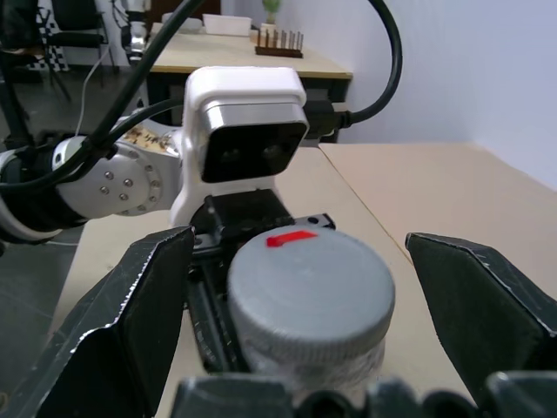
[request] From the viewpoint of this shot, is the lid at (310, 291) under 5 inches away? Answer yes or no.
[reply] yes
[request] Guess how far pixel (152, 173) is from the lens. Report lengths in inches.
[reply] 8.9
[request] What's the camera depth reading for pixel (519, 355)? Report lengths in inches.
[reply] 2.4
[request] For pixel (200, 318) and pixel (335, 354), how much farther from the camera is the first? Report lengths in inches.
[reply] 1.7
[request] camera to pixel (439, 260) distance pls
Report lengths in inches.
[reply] 3.4
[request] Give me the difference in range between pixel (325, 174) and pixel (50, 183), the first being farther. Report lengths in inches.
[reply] 16.3
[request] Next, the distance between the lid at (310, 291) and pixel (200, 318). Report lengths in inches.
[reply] 2.0
